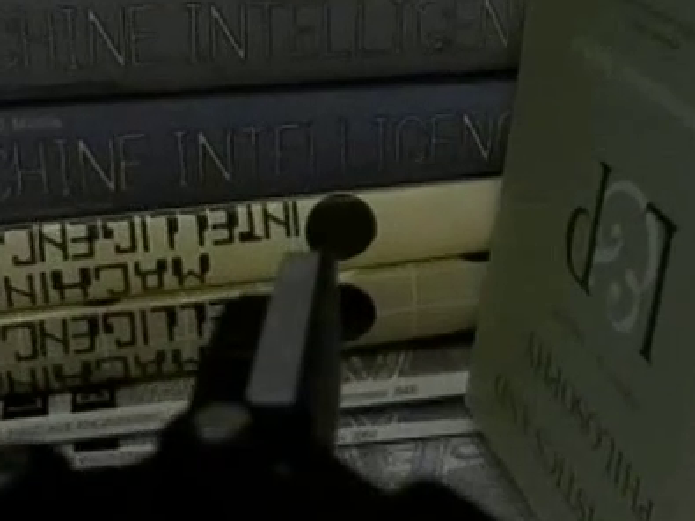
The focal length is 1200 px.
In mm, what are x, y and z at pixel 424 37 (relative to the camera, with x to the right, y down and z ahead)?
(25, -70, 374)

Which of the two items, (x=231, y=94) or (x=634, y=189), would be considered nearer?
(x=634, y=189)

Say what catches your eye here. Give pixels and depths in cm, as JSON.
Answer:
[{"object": "philosophy volume", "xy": [690, 44], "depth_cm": 27.0}]

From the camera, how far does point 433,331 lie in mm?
418

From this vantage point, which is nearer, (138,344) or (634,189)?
(634,189)

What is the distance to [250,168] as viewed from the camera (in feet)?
1.252

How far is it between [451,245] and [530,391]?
6.4 cm

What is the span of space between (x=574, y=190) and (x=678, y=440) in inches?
3.44

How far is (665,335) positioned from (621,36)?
80 mm

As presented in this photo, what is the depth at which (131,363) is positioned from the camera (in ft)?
1.311

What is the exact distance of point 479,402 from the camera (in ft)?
1.330

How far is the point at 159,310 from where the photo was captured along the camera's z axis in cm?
39.4

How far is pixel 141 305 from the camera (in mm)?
393

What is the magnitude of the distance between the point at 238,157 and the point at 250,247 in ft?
0.101

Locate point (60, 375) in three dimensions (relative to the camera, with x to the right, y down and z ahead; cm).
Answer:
(-9.0, 3.6, 39.6)

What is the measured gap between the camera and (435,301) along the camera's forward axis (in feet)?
1.356

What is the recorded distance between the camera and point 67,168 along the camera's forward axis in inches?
14.57

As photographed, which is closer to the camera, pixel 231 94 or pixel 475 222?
pixel 231 94
